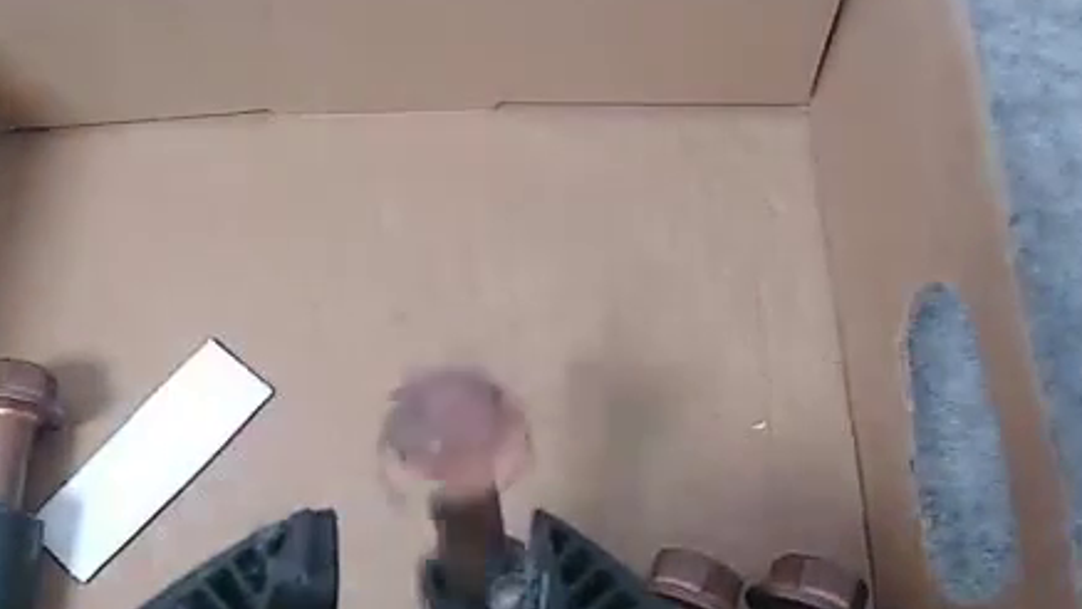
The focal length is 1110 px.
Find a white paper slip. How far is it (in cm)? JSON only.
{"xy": [211, 397], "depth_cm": 22.0}
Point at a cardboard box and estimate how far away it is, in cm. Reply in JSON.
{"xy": [607, 120], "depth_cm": 24.2}
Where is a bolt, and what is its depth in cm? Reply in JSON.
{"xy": [815, 602], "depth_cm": 18.0}
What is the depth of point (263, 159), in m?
0.246
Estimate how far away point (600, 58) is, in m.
0.229
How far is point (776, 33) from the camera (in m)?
0.219
